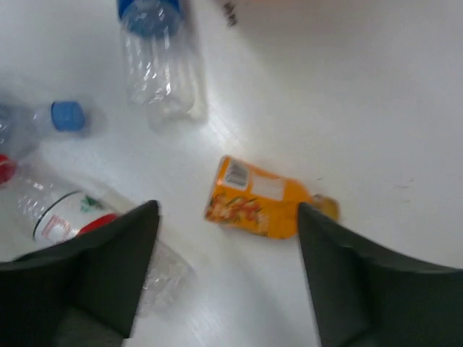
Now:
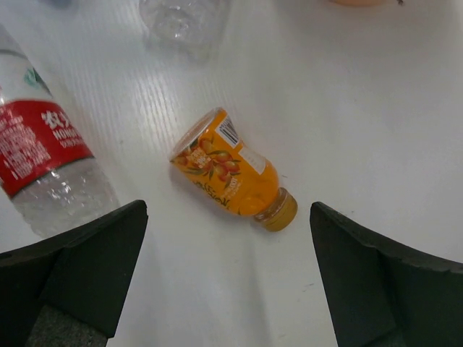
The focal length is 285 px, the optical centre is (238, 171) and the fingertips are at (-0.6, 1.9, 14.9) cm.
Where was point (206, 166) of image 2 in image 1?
[231, 214]
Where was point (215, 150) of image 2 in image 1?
[230, 199]
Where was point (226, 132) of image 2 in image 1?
[233, 180]
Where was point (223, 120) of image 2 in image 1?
[227, 170]
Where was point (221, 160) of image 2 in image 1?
[240, 204]
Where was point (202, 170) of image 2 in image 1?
[230, 219]
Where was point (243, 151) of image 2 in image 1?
[255, 188]
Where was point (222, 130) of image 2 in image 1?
[229, 180]
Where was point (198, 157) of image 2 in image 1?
[221, 211]
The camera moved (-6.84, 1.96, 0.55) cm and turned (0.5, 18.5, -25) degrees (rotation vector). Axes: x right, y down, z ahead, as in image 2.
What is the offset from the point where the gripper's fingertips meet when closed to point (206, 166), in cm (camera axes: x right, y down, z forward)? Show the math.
In image 1: (231, 214)
Lens distortion: small
With the camera's turn undone = (231, 214) rotated by (-0.5, -18.5, 25) degrees = (118, 191)
Parallax in x = 118 - 206 = -88 px
Pixels from centre = 118 - 238 = -120 px
Depth = (focal length * move right - pixels from centre * move ahead) / parallax = (285 * (-6.84) - (-120) * 0.55) / (-88) = (-1949.4 - (-66)) / (-88) = -1883.4 / (-88) = 21.4 cm
Right of the camera = (x - centre x) * depth / focal length = (206 - 238) * 21.4 / 285 = -2.4 cm
Down from the camera = (y - centre y) * depth / focal length = (166 - 171) * 21.4 / 285 = -0.4 cm
From the fingertips = (right, down, depth) - fingertips = (-2.4, -0.4, 21.4) - (-0.6, 1.9, 14.9) = (-1.8, -2.3, 6.5) cm
Between the fingers? no
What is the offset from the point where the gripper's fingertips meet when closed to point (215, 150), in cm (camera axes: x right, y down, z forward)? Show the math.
In image 1: (230, 199)
Lens distortion: small
With the camera's turn undone = (230, 199) rotated by (-0.5, -18.5, 25) degrees = (124, 176)
Parallax in x = 124 - 215 = -91 px
Pixels from centre = 124 - 238 = -114 px
Depth = (focal length * move right - pixels from centre * move ahead) / parallax = (285 * (-6.84) - (-114) * 0.55) / (-91) = (-1949.4 - (-62.7)) / (-91) = -1886.7 / (-91) = 20.7 cm
Right of the camera = (x - centre x) * depth / focal length = (215 - 238) * 20.7 / 285 = -1.7 cm
Down from the camera = (y - centre y) * depth / focal length = (150 - 171) * 20.7 / 285 = -1.5 cm
From the fingertips = (right, down, depth) - fingertips = (-1.7, -1.5, 20.7) - (-0.6, 1.9, 14.9) = (-1.1, -3.4, 5.8) cm
Between the fingers? no
